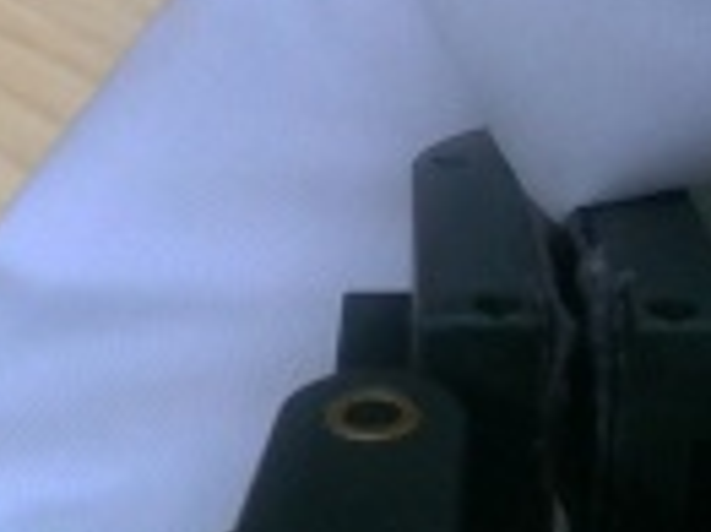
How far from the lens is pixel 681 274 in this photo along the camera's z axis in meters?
0.081

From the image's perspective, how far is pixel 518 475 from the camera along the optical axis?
3.12 inches

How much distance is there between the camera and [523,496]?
0.260 feet

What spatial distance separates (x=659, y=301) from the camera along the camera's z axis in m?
0.079

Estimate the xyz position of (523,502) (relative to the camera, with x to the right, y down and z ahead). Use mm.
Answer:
(11, 16, 79)

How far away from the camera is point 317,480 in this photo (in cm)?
6.7

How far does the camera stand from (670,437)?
78 mm

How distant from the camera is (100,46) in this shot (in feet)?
0.657

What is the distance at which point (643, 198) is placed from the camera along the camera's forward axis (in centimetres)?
9.3

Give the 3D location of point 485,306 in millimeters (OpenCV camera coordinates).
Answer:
(9, 3, 80)

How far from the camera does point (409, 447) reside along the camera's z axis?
7.0 cm
